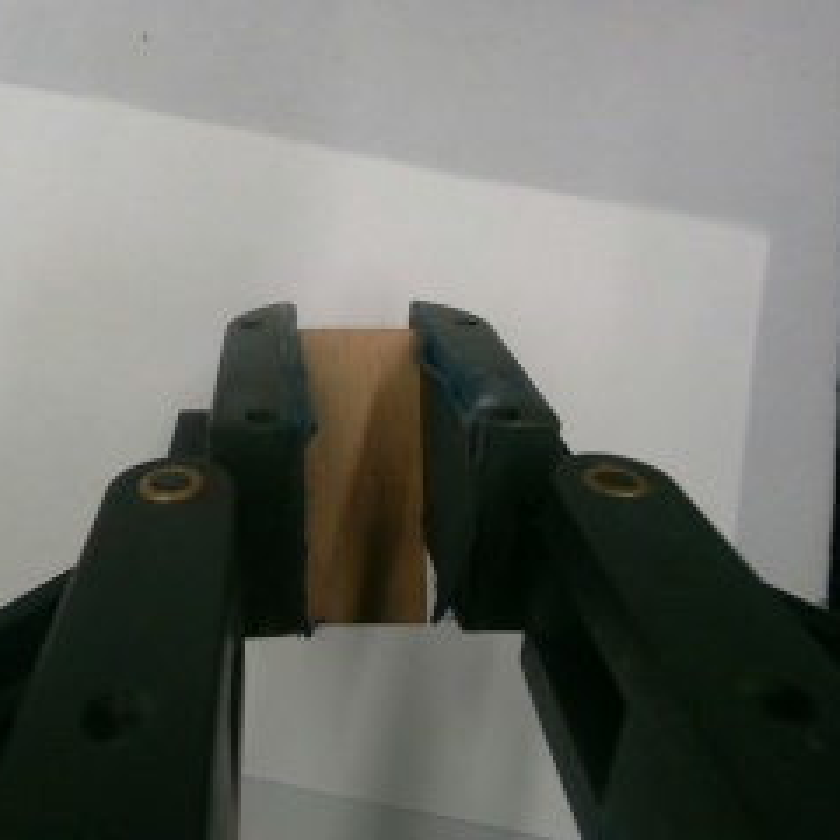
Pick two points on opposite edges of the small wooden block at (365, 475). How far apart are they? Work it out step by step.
Physical span ≈ 3.8 cm
Edge pixels: (363, 329), (368, 620)
Apparent span = √((368 − 363)² + (620 − 329)²) = 291 px
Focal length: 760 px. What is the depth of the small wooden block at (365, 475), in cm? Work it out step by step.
Distance = focal length × physical span / apparent span = 760 × 3.8 / 291 = 9.9 cm
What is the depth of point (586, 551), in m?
0.068
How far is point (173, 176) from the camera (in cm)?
13.5
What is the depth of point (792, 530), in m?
0.124
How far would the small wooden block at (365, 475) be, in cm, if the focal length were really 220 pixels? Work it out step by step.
Distance = focal length × physical span / apparent span = 220 × 3.8 / 291 = 2.9 cm
